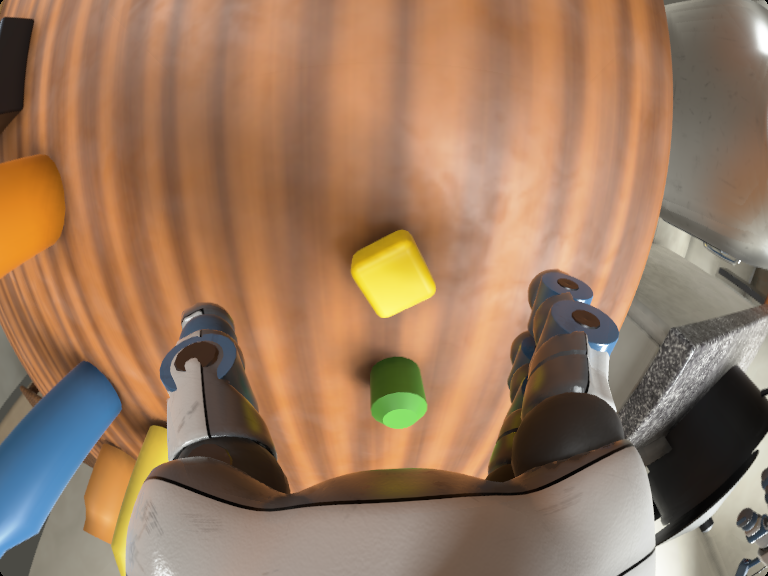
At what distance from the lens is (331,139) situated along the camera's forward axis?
0.457ft

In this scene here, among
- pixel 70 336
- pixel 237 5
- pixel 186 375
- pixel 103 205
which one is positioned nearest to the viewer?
pixel 186 375

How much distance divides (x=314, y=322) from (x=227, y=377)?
0.126 m

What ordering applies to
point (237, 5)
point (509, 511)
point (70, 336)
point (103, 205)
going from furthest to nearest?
1. point (70, 336)
2. point (103, 205)
3. point (237, 5)
4. point (509, 511)

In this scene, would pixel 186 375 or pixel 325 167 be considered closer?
pixel 186 375

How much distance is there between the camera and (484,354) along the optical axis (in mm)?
217

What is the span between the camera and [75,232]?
14.3 cm

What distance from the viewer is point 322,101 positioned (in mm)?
129

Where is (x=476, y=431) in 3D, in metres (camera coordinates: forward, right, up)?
(0.272, 0.099, -0.154)

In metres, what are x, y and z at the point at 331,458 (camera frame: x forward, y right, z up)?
(0.285, -0.060, -0.194)

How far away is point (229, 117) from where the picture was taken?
5.00 inches

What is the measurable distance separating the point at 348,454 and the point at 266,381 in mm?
135

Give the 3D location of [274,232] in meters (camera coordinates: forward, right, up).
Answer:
(0.162, -0.066, 0.033)

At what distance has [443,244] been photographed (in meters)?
0.172

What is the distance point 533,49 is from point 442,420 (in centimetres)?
30.8

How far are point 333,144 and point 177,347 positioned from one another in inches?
4.86

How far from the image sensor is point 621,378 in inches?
23.58

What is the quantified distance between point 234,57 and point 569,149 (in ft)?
0.687

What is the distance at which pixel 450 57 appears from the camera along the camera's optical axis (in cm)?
11.8

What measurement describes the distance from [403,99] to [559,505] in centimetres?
16.8

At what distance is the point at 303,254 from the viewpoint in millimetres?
170

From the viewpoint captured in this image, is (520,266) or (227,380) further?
(520,266)

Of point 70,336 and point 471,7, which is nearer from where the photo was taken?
point 471,7
